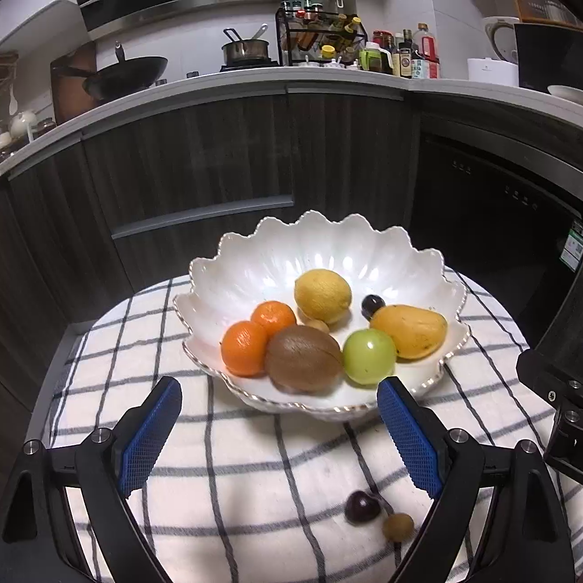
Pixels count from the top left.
the dark round fruit located at <363, 509> range from camera (m) = 0.14
the lemon located at <323, 296> est. width (m) = 0.06
which nearer the lemon located at <323, 296> vs the bowl located at <256, 268> = lemon
the lemon located at <323, 296> → the bowl located at <256, 268> length (m) = 0.12
